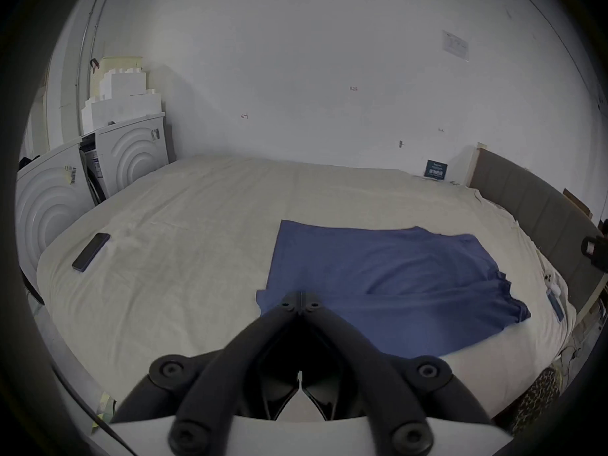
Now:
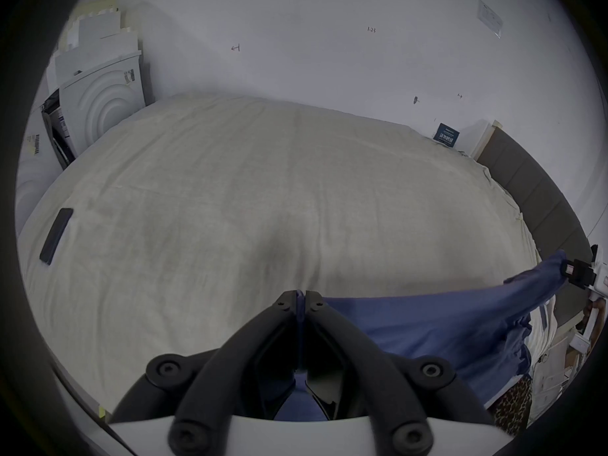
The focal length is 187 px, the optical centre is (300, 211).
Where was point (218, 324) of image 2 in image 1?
[227, 315]
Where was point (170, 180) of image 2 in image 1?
[196, 221]
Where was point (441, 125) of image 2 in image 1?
[429, 161]
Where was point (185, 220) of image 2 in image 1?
[208, 247]
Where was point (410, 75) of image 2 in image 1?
[392, 123]
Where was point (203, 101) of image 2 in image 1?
[219, 162]
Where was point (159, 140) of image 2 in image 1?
[185, 191]
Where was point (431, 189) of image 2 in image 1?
[413, 218]
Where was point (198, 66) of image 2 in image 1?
[213, 131]
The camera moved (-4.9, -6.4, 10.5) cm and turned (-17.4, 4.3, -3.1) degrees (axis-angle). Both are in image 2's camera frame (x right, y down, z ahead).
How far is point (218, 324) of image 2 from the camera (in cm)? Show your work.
Match in image 1: (227, 315)
Lens distortion: too large to triangulate
Estimated depth: about 19.9 cm
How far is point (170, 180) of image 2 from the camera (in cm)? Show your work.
Match in image 1: (196, 221)
Lens distortion: too large to triangulate
Estimated depth: about 33.9 cm
